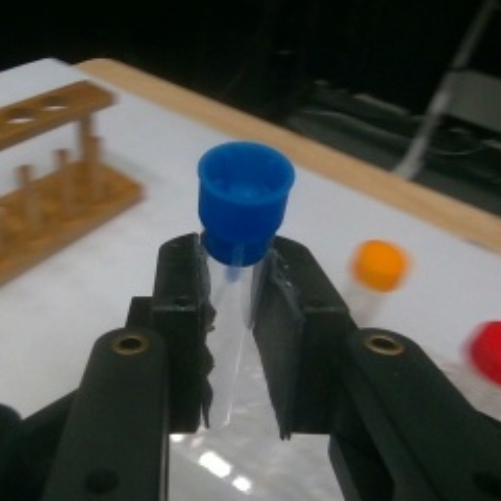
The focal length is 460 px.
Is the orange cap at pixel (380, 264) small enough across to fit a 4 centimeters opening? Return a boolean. True
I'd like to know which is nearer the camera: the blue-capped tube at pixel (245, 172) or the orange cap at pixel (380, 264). the blue-capped tube
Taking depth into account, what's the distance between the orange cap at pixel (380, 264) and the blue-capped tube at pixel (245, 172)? Looks like 134 millimeters.
